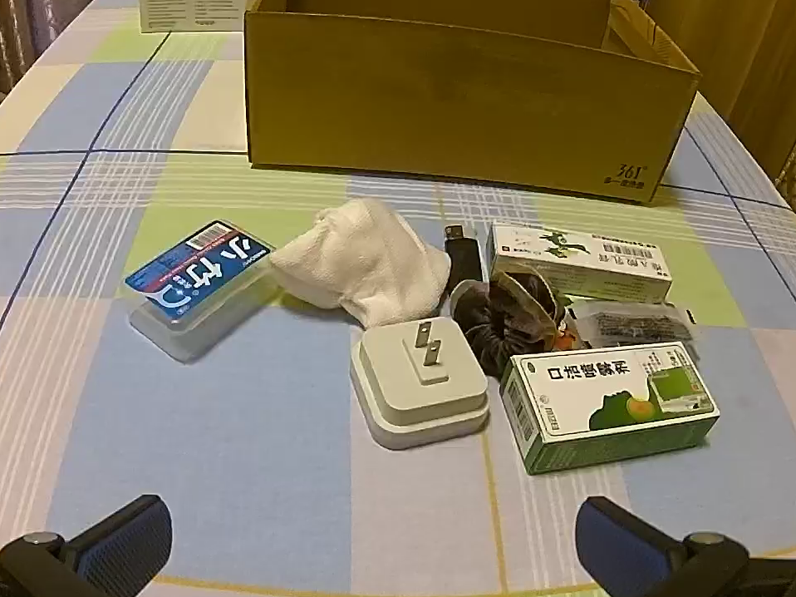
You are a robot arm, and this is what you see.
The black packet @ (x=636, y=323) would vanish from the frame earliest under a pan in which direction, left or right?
left
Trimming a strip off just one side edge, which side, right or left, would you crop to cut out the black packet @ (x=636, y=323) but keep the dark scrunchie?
right
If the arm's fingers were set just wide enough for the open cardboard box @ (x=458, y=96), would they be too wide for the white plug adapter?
yes
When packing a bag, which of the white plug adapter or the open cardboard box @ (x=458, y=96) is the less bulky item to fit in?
the white plug adapter
